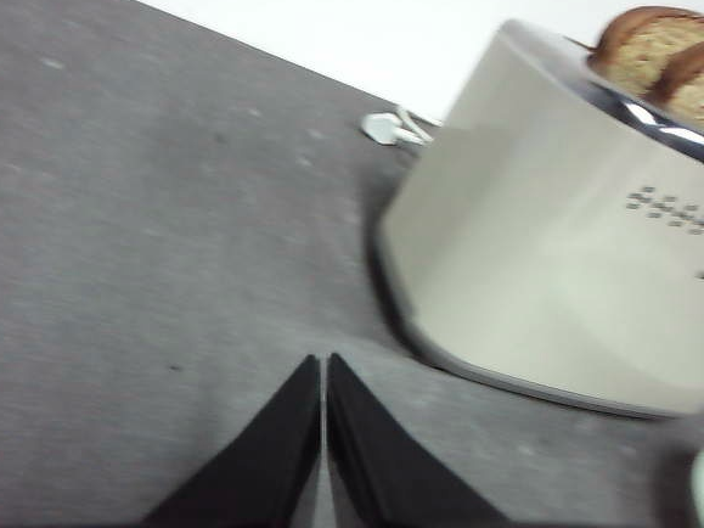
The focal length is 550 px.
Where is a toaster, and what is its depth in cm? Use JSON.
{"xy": [558, 260], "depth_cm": 27.6}
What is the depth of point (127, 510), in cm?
20.3
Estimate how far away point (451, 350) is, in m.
0.318
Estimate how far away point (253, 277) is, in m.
0.339
